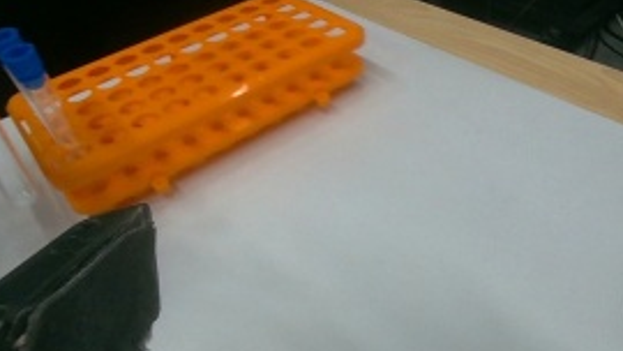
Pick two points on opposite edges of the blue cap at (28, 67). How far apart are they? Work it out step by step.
Physical size ≈ 2.3 cm
Edges: (11, 46), (40, 82)
Size in the image = √((40 − 11)² + (82 − 46)²) = 46 px
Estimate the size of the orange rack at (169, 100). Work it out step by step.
Physical size ≈ 23.5 cm
Edges: (39, 163), (361, 34)
Size in the image = √((361 − 39)² + (163 − 34)²) = 347 px
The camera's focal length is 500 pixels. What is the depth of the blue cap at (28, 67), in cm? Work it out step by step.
Distance = focal length × physical size / size in the image = 500 × 2.3 / 46 = 25.0 cm
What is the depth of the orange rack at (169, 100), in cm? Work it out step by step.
Distance = focal length × physical size / size in the image = 500 × 23.5 / 347 = 33.9 cm
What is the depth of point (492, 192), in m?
0.312
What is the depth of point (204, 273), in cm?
28.9
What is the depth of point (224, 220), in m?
0.319
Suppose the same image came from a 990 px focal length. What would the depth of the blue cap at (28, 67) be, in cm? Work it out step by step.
Distance = focal length × physical size / size in the image = 990 × 2.3 / 46 = 49.5 cm
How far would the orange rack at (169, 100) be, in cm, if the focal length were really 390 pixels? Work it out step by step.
Distance = focal length × physical size / size in the image = 390 × 23.5 / 347 = 26.4 cm
